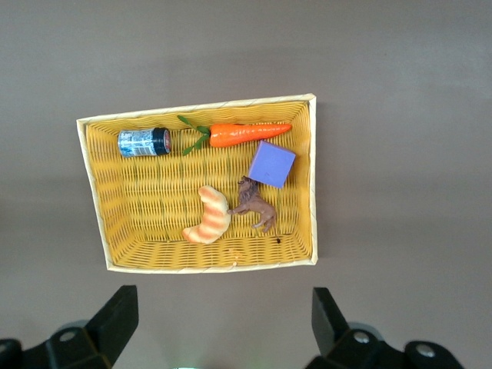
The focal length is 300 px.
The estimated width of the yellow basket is 381 millimeters.
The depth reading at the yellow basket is 514 millimeters.
